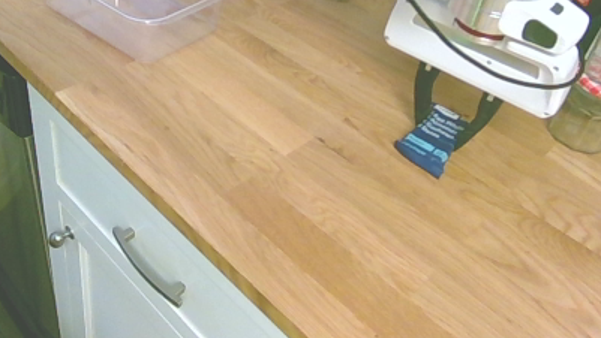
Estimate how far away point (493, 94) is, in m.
0.618
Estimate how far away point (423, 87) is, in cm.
67.7
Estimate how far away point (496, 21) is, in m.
0.552
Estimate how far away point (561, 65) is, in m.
0.543
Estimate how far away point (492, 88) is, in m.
0.609
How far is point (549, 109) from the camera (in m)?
0.574
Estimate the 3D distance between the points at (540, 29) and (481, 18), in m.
0.051
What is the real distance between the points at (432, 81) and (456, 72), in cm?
3.8
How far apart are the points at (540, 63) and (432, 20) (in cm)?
11.5
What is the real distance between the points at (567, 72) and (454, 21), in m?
0.115
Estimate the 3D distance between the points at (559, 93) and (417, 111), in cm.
16.7
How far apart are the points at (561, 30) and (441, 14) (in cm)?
11.7
